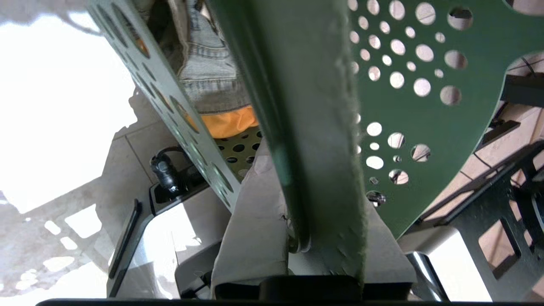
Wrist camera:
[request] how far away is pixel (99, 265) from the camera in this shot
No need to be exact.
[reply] That's 64 centimeters.
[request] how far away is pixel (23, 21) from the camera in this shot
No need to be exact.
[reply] That's 42 centimeters.
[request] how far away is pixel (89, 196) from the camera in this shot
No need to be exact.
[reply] That's 58 centimeters.
